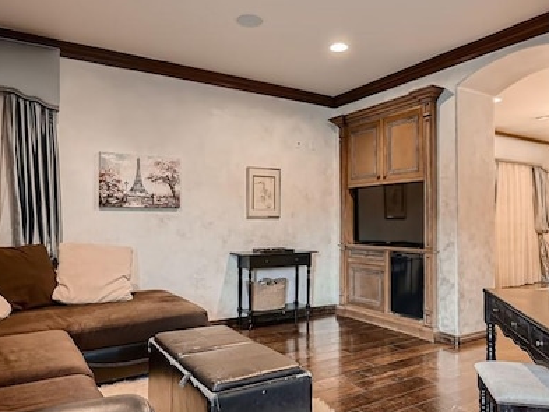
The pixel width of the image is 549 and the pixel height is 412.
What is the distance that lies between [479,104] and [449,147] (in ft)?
1.83

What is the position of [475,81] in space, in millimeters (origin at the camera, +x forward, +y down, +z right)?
(3995, -1148, 1863)

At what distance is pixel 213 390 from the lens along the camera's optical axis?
1783 millimetres

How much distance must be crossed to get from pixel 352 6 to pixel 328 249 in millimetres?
3029

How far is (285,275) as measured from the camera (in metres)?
5.08

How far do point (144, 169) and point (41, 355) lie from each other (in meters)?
2.40

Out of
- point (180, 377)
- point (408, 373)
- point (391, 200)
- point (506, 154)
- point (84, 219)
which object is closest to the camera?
point (180, 377)

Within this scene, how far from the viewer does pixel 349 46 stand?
3.91 metres

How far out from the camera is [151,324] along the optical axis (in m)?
3.05

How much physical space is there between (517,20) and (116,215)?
379cm

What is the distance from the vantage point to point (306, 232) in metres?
5.28

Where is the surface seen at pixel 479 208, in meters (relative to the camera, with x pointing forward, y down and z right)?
(4.20, 0.03, 2.01)

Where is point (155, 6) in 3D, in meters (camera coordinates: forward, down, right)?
(3.20, -1.45, -0.86)

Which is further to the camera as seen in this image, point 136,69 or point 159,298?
point 136,69

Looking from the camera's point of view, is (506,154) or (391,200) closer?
(391,200)

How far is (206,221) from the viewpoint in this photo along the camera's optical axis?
4624 mm

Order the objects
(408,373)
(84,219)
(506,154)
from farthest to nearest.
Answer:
1. (506,154)
2. (84,219)
3. (408,373)

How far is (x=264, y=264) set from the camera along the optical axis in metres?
4.64

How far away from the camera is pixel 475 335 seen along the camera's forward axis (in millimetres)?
4078

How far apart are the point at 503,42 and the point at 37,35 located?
12.7 feet

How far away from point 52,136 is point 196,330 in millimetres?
2340

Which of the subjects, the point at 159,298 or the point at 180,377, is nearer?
the point at 180,377

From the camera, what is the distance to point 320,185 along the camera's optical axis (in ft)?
17.7
